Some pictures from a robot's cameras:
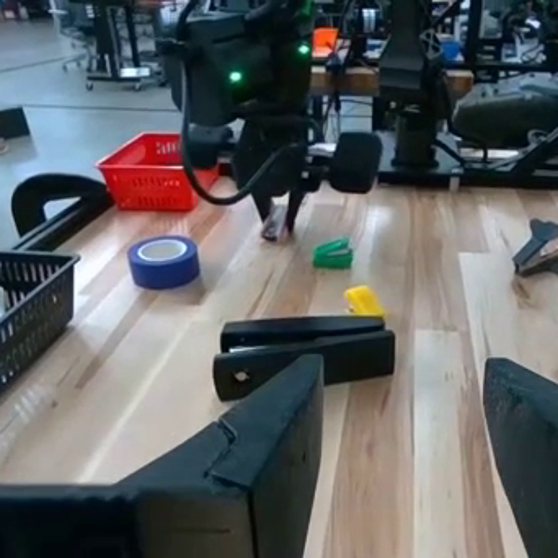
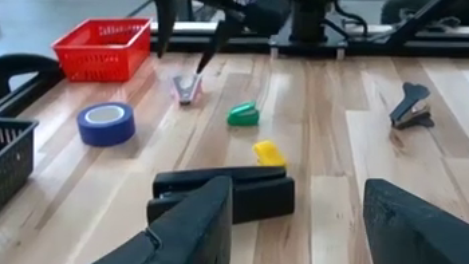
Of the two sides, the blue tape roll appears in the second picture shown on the left.
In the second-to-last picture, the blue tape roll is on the left.
